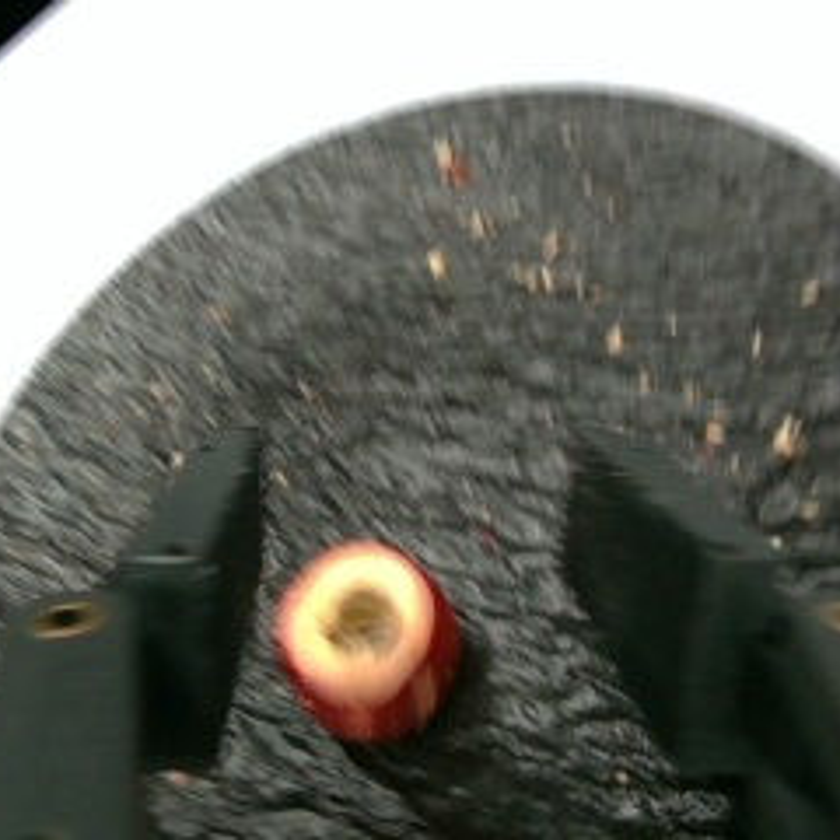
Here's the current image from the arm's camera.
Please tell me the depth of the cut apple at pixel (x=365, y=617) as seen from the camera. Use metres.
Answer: 0.126 m
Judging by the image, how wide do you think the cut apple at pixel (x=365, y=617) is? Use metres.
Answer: 0.031 m
